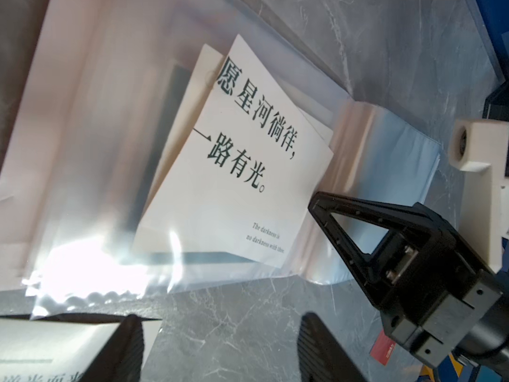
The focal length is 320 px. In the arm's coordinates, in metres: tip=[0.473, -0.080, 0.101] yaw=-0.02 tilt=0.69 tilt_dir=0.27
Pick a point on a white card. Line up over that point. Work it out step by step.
White card: pixel (250, 164)
Spot straight below the gripper: (122, 222)
Error right in the image ~ 0.069 m
Error up in the image ~ 0.017 m
Image right, in the arm's axes = (cos(yaw), sin(yaw)) = (cos(-0.02), sin(-0.02)) = (1.000, -0.020)
Image up, in the arm's axes = (-sin(yaw), cos(yaw)) = (0.020, 1.000)
Move = error right * image right + error up * image up = 0.069 * (1.000, -0.020) + 0.017 * (0.020, 1.000) = (0.069, 0.016) m
Goal = tip + move = (0.473, -0.080) + (0.069, 0.016) = (0.542, -0.064) m
Length of the move = sqrt(0.069**2 + 0.016**2) = 0.071 m
Lined up before moving (within 0.02 m)? 0.071 >= 0.02, so no
